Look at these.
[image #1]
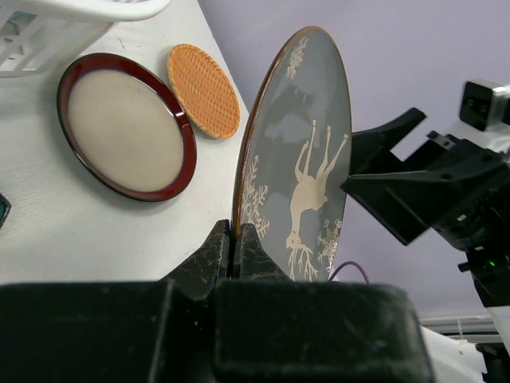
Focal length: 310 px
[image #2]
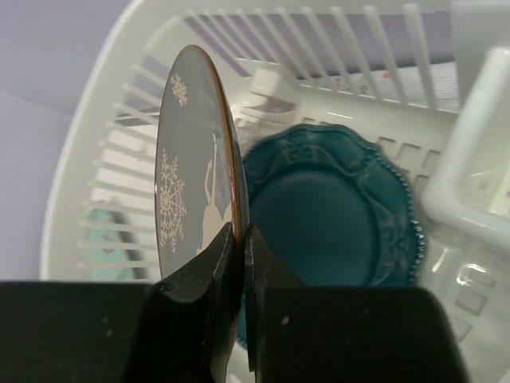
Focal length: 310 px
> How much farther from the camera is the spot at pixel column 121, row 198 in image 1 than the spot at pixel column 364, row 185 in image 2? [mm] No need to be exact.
134 mm
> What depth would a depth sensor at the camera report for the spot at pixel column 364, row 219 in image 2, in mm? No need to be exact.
about 245 mm
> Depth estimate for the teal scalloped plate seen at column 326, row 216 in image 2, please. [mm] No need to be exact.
about 266 mm
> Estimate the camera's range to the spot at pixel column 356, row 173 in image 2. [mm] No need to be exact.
about 248 mm
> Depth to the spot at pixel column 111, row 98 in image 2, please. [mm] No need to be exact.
about 325 mm
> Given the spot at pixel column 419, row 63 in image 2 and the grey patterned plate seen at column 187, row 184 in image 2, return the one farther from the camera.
the grey patterned plate seen at column 187, row 184 in image 2
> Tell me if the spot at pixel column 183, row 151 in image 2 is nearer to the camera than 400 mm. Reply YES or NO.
YES
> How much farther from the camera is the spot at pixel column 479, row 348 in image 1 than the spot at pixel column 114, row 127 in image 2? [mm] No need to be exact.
147 mm
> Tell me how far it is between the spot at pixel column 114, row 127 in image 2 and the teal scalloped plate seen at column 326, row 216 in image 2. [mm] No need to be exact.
about 244 mm
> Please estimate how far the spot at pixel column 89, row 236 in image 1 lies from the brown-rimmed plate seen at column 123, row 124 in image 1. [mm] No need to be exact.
about 158 mm
